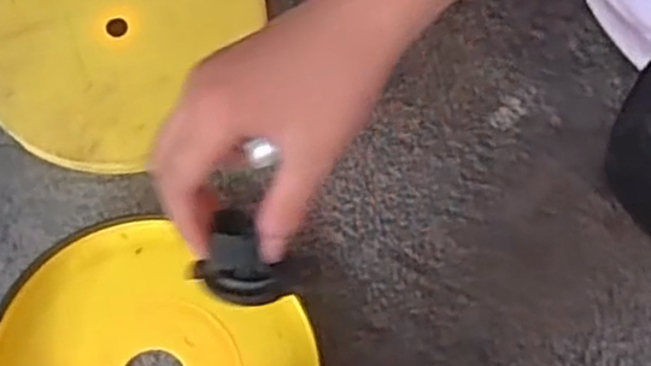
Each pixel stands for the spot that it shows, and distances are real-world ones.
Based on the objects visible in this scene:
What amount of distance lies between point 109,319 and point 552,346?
0.20 metres

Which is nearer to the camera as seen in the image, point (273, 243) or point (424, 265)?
point (273, 243)

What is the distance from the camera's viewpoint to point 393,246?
38.2 cm

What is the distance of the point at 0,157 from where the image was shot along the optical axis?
0.39m

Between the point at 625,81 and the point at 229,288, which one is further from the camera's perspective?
the point at 625,81

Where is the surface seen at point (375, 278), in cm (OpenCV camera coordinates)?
(2.3, 4.5, 37.6)

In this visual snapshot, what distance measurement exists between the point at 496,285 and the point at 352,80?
152 millimetres

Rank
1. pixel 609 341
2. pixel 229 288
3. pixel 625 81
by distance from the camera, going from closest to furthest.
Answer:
pixel 229 288 < pixel 609 341 < pixel 625 81

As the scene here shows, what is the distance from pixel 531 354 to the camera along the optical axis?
37.1 cm

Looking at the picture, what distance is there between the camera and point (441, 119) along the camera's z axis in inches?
15.89

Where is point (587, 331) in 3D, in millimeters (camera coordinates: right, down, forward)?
(120, 69, 375)

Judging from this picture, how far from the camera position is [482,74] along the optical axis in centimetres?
41.1

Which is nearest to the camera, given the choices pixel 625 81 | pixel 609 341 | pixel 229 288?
pixel 229 288

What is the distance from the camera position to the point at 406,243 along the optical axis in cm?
38.3

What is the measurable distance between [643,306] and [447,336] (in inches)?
3.60

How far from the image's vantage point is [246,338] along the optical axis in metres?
0.36

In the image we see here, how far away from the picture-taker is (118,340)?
0.36 m

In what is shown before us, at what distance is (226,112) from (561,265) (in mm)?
193

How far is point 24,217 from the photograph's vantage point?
0.38m

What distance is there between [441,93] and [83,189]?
0.606 feet

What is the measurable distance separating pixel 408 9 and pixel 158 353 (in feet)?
0.63

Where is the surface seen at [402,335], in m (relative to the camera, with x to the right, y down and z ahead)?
(0.035, 0.071, 0.370)

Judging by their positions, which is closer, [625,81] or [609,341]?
[609,341]
